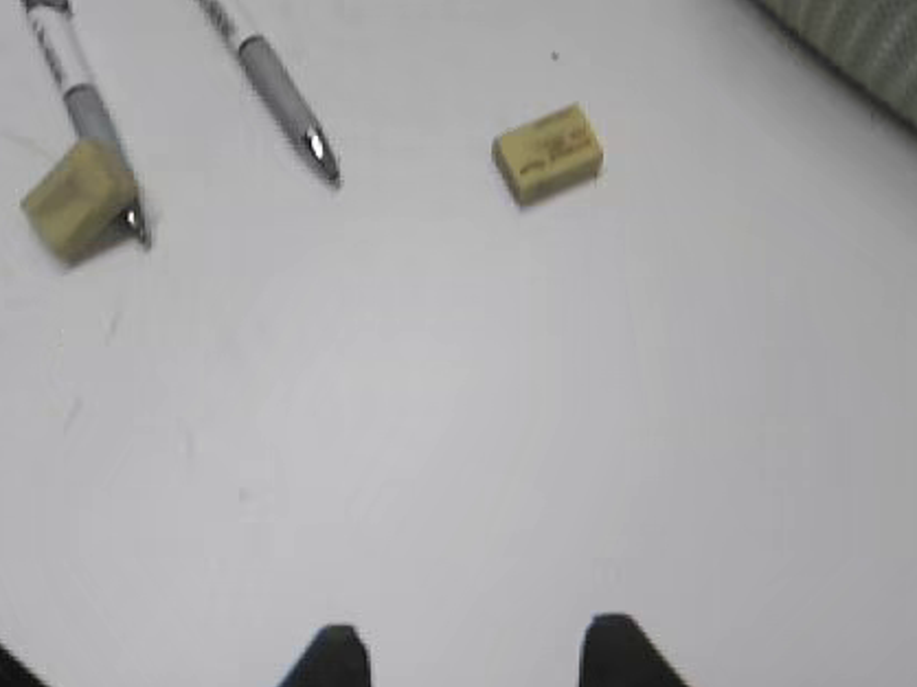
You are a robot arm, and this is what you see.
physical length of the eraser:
0.03 meters.
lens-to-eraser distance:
0.35 meters.
